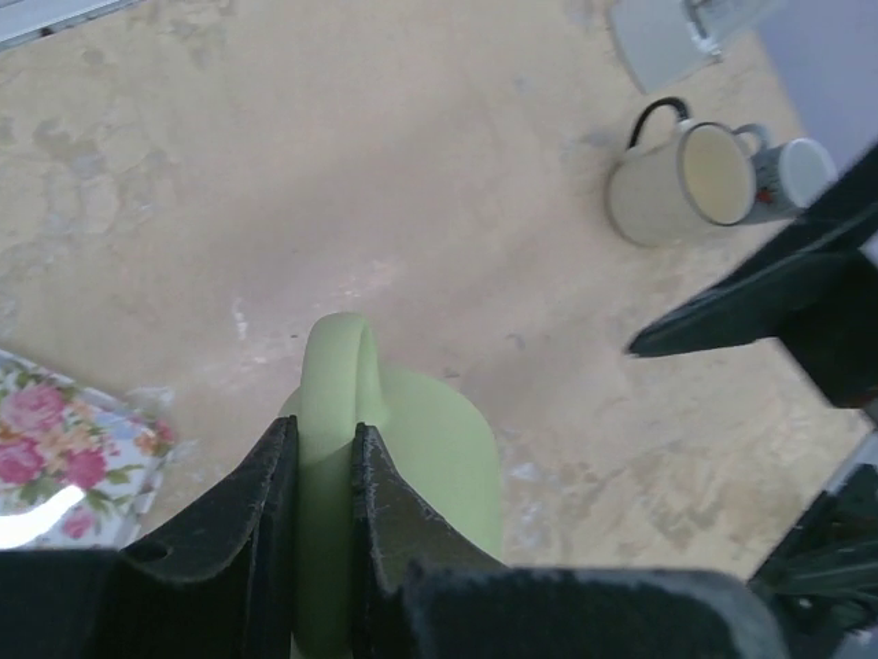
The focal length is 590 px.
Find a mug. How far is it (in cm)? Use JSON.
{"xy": [678, 184], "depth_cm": 47.4}
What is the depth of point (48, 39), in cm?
39.3
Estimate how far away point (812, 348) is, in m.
0.238
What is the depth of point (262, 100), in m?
0.443
